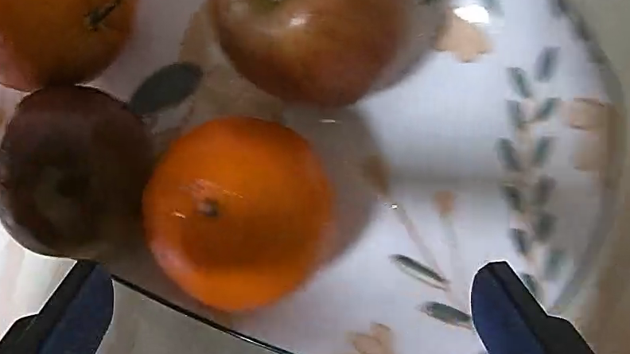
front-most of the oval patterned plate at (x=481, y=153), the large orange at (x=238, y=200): the large orange
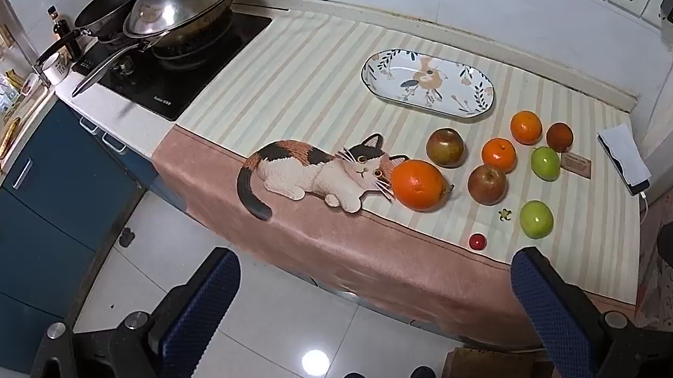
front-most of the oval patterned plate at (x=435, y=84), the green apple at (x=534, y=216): the green apple
